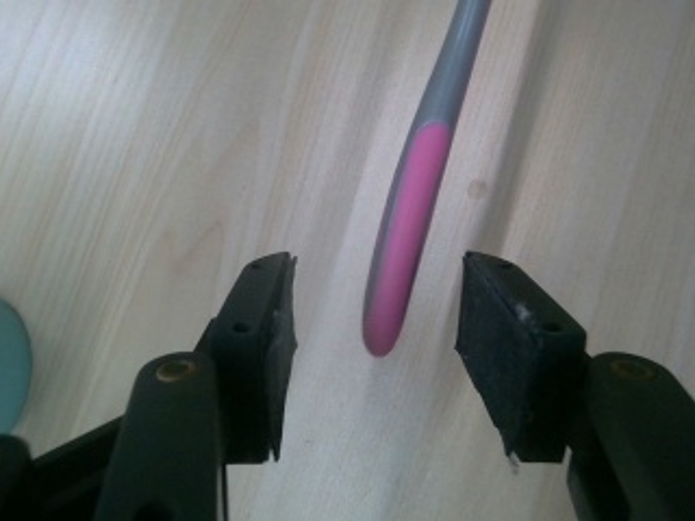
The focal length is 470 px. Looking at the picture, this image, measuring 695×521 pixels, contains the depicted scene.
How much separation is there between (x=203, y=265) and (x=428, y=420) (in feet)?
0.325

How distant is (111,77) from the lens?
0.671 feet

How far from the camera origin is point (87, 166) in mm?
201

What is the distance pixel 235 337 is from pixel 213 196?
0.120 meters

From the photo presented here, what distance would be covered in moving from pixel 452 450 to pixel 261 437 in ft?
0.296

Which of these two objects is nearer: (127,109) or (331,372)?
(331,372)

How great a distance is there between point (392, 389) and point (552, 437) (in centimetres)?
8.2

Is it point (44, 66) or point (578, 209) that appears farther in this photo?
point (44, 66)

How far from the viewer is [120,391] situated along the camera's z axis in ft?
0.595

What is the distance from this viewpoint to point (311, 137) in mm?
175

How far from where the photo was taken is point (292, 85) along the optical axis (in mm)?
180

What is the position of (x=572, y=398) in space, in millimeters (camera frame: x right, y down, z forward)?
(35, 22, 74)

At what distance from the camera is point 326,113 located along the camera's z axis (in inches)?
6.86

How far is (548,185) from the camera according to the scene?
0.151 meters

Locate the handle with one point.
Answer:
(409, 205)

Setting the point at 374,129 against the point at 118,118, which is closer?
the point at 374,129

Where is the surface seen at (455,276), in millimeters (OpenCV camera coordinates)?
(35, 5, 155)

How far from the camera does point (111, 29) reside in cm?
20.8
